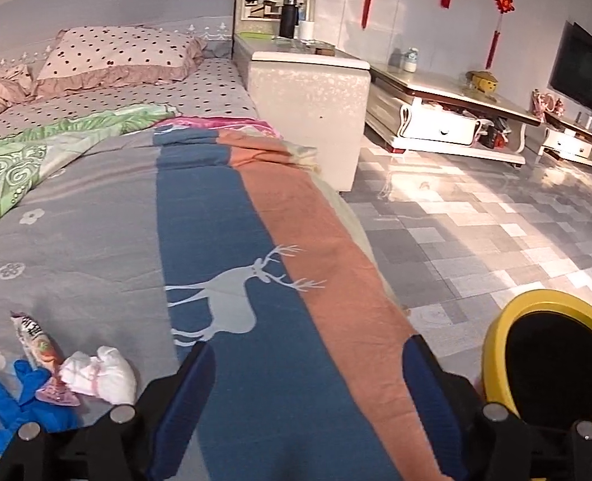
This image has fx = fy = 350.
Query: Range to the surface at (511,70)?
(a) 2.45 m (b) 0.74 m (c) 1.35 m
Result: a
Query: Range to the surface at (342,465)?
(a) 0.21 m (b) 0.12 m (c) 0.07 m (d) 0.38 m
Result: a
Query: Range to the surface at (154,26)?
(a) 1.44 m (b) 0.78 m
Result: a
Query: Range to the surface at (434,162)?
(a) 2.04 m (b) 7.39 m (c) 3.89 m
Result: a
